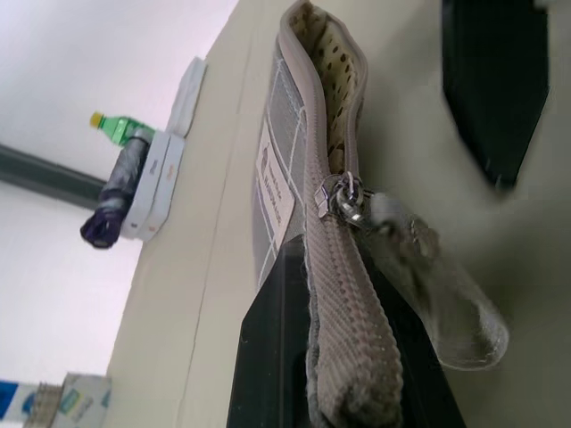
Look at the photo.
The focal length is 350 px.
* **depth reading for the spot at pixel column 540, row 218:** 86 mm
* **depth reading for the spot at pixel column 351, row 238:** 69 mm
* **depth reading for the spot at pixel column 102, row 385:** 487 mm
* **depth reading for the spot at pixel column 364, row 262:** 68 mm
* **depth reading for the spot at pixel column 124, row 218:** 541 mm
* **depth reading for the spot at pixel column 273, row 270:** 73 mm
